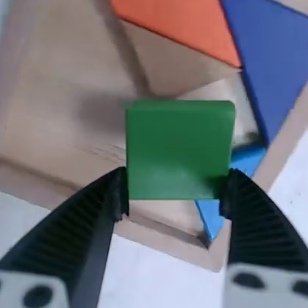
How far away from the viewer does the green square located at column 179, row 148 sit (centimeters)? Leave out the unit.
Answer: 11.4
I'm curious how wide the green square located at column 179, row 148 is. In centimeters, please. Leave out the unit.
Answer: 3.6
